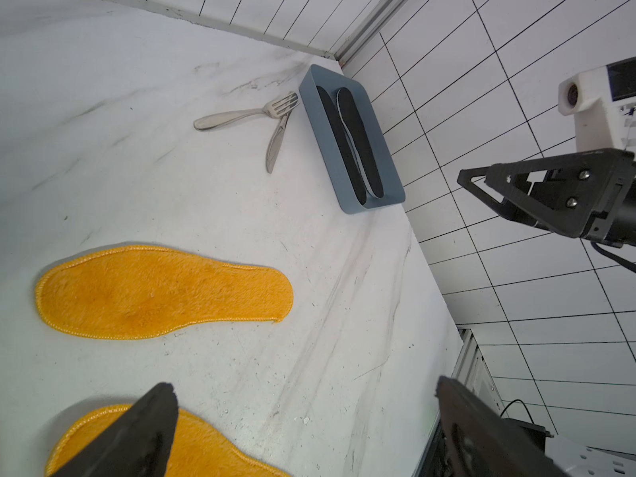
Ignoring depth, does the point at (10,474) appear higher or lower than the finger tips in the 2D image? In the 2D image, the point at (10,474) appears lower than the finger tips.
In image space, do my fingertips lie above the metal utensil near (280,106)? No.
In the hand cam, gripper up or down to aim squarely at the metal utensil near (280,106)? In the gripper's camera frame, the direction toward the metal utensil near (280,106) is up.
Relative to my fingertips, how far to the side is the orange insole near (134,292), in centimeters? The side offset from the fingertips to the orange insole near (134,292) works out to 14.8 centimetres to the left.
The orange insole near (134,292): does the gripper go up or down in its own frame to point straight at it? In gripper coordinates, pointing straight at the orange insole near (134,292) requires the gripper to move down.
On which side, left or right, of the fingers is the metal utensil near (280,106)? The side of the gripper that the metal utensil near (280,106) is on is the left.
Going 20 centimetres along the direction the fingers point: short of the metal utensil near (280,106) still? Yes.
